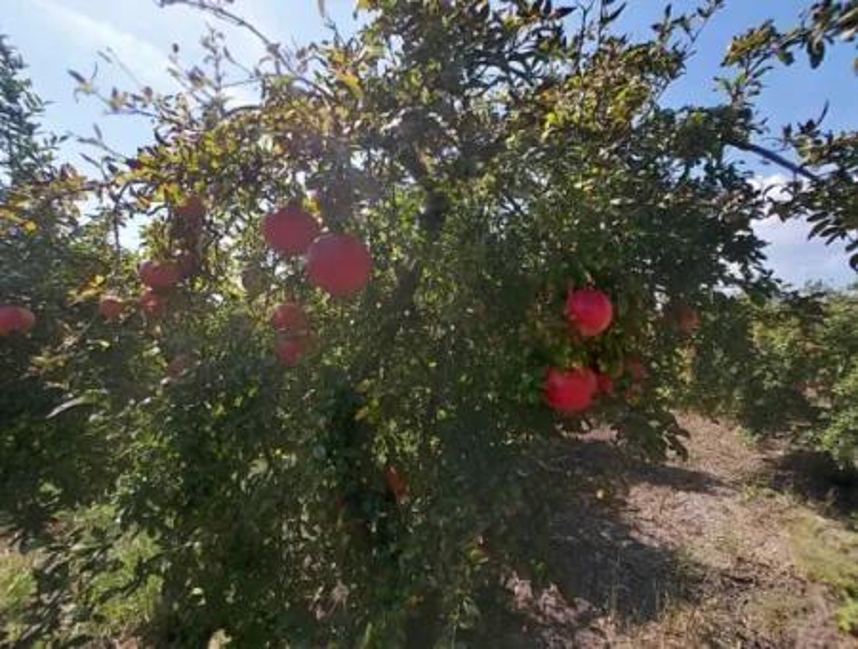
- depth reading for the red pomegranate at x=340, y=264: 107.2 centimeters
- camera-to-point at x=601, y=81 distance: 122.4 centimeters
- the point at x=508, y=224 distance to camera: 104.1 centimeters
